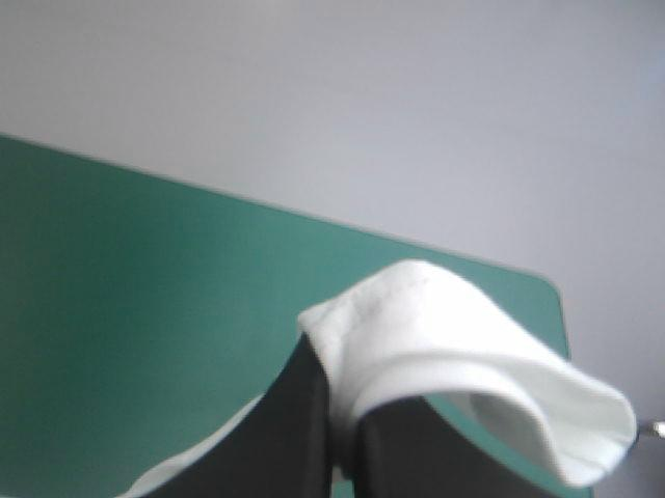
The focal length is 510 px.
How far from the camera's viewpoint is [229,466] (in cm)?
6.6

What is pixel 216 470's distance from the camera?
65mm

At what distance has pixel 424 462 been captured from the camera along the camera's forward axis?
0.219 feet

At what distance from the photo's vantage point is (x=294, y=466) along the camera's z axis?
66mm

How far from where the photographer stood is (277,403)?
85 millimetres

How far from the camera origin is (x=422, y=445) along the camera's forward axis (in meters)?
0.071

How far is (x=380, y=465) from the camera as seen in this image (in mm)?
66

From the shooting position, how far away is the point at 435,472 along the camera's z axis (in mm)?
64

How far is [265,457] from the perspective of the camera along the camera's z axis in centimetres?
6.8
